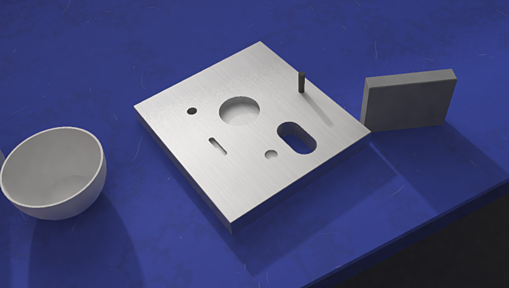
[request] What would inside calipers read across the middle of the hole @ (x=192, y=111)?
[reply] 11 millimeters
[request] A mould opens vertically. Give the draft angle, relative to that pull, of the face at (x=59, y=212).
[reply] 10°
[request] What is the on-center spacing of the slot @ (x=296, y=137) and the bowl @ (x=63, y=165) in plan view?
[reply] 218 millimeters
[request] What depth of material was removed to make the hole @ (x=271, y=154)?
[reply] 3 millimeters
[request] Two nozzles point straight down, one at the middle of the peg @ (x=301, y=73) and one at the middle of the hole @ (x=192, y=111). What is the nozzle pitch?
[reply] 113 millimeters
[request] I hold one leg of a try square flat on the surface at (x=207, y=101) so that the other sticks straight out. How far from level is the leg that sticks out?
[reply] 90°
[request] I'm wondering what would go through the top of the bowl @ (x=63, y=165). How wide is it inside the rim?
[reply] 85 millimeters
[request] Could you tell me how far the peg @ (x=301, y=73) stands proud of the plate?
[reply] 24 millimeters
